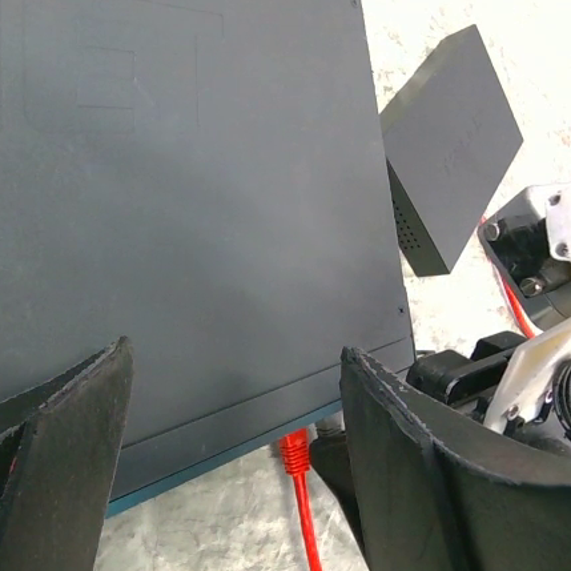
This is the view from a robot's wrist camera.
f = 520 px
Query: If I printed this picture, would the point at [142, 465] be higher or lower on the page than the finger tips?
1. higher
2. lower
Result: 2
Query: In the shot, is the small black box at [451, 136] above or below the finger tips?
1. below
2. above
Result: 2
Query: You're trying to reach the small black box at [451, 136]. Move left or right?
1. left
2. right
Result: 2
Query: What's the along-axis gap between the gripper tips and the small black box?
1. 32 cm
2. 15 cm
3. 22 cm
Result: 3
